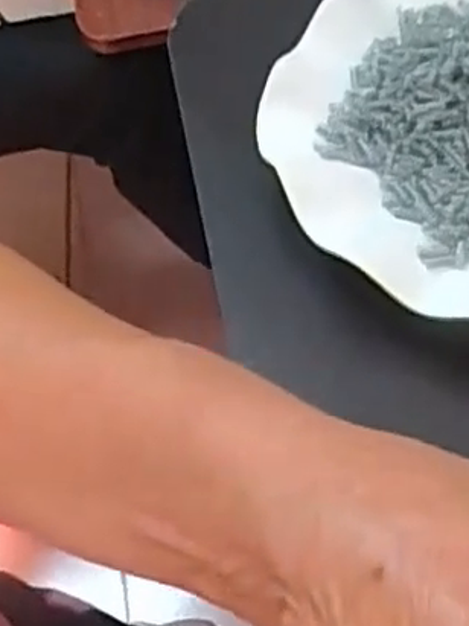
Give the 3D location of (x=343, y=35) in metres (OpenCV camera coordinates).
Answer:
(0.044, -0.113, 0.368)

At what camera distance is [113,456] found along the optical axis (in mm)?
226

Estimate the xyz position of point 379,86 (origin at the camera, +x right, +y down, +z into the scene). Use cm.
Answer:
(5.5, -8.6, 34.2)

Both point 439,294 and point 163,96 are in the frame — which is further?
point 163,96

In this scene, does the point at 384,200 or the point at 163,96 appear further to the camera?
the point at 163,96

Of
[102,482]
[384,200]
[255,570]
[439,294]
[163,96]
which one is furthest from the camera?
[163,96]

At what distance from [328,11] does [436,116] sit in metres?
0.077

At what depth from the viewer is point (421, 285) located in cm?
29.7

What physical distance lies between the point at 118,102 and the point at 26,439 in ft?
2.057

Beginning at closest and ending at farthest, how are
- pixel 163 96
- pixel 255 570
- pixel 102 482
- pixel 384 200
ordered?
pixel 255 570 → pixel 102 482 → pixel 384 200 → pixel 163 96

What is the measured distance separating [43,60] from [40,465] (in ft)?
2.179

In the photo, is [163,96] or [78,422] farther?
[163,96]

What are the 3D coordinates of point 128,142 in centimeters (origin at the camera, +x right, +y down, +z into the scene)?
(-9.5, -15.6, 85.1)

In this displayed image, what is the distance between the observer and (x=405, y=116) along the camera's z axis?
33.6cm

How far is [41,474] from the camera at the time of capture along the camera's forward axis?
24.3 centimetres

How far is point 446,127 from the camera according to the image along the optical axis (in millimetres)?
330

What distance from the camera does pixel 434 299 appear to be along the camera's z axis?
11.61 inches

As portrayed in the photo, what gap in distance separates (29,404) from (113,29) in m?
0.551

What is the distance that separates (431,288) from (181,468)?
0.125 meters

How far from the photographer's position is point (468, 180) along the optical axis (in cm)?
32.1

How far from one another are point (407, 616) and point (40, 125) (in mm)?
777

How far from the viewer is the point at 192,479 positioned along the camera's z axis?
0.673 ft

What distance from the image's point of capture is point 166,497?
21.4 cm
